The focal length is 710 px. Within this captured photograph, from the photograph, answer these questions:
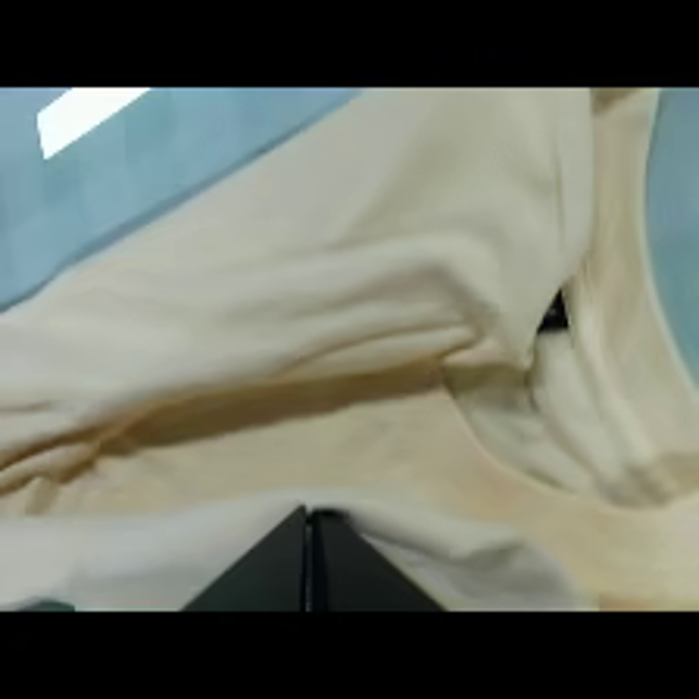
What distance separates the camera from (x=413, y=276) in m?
0.291

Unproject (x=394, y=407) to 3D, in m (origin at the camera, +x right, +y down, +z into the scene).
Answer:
(0.039, 0.008, 0.304)

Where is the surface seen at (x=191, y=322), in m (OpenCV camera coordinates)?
(-0.055, -0.033, 0.357)

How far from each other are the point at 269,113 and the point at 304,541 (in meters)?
0.232

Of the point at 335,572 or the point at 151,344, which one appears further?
the point at 151,344

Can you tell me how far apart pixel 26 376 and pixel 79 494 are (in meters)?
0.075

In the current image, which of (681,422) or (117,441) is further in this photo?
(117,441)

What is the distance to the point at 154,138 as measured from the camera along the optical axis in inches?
14.88

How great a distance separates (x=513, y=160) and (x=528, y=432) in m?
0.103

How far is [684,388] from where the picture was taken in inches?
9.24

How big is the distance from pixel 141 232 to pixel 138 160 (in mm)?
39

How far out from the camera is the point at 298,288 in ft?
1.048

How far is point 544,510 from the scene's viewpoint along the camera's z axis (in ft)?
0.869

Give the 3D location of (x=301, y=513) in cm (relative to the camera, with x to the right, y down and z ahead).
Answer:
(-0.1, 3.3, 18.9)

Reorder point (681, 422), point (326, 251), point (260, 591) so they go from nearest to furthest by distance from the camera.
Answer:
1. point (260, 591)
2. point (681, 422)
3. point (326, 251)

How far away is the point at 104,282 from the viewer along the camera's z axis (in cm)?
39.4

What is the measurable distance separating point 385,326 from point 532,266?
0.207 feet

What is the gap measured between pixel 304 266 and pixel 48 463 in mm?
201

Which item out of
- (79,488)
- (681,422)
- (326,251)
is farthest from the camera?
(79,488)

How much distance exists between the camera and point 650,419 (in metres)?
0.241

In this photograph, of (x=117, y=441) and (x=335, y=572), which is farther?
(x=117, y=441)

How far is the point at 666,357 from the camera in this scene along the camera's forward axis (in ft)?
0.781

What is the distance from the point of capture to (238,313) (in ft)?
1.113
